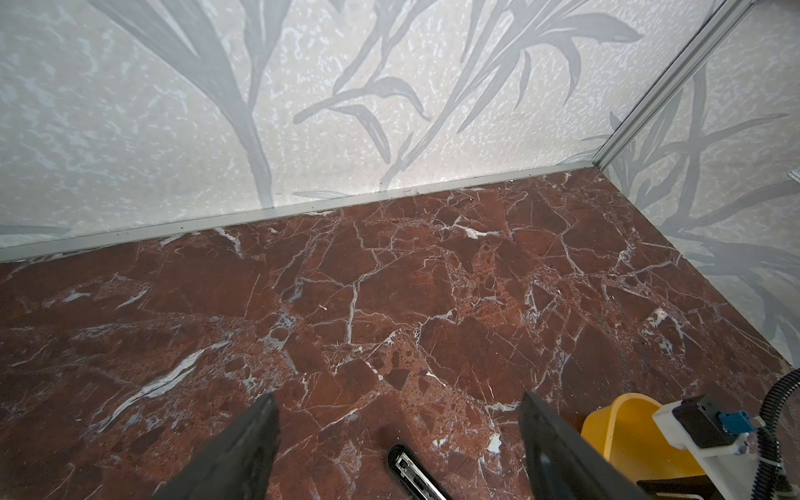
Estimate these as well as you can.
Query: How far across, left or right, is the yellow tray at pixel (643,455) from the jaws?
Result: Right by 30.2 centimeters
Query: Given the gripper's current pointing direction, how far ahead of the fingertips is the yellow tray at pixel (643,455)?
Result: 13.6 centimeters
